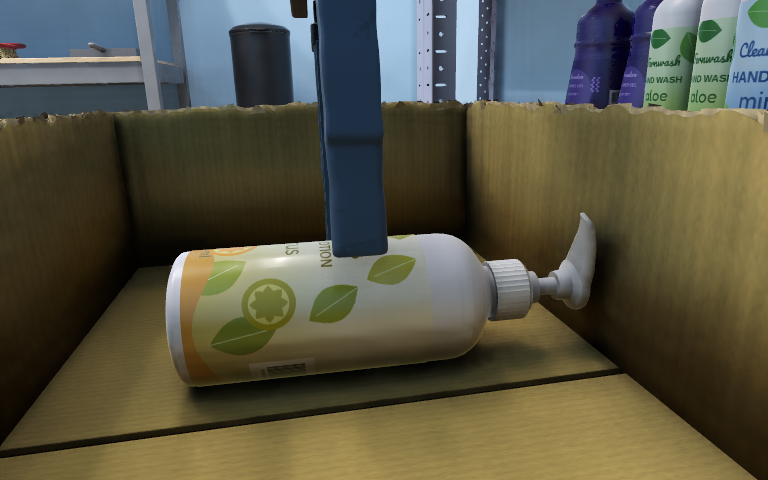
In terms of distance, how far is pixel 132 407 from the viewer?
196 mm

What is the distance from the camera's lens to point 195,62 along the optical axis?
239.8 centimetres

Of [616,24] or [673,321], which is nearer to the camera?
[673,321]

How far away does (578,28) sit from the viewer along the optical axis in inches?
22.27

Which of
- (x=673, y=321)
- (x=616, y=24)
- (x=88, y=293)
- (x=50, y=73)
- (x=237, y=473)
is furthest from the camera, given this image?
(x=50, y=73)

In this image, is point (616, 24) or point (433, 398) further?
point (616, 24)

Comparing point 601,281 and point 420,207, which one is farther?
point 420,207

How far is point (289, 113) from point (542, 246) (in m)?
0.185

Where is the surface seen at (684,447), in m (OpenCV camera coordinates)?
(0.096, 0.066, 0.168)

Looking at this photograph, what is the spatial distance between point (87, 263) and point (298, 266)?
139 mm

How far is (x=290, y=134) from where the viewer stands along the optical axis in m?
0.351

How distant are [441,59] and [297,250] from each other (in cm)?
47.0

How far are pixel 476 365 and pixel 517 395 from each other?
26 mm

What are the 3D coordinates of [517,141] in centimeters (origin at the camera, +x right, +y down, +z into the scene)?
(7.5, -5.6, 29.6)

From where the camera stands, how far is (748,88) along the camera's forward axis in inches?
10.83

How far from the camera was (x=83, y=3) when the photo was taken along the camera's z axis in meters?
2.268

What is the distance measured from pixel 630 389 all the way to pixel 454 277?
80 mm

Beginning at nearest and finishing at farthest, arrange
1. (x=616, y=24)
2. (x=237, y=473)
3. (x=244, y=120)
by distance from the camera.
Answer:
(x=237, y=473) < (x=244, y=120) < (x=616, y=24)

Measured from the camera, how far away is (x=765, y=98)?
0.881ft

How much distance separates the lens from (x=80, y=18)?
2.282 metres

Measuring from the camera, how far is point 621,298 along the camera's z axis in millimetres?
213

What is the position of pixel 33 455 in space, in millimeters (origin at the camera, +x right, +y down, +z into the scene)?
(-115, 71, 171)

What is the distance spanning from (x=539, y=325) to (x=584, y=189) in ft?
0.226
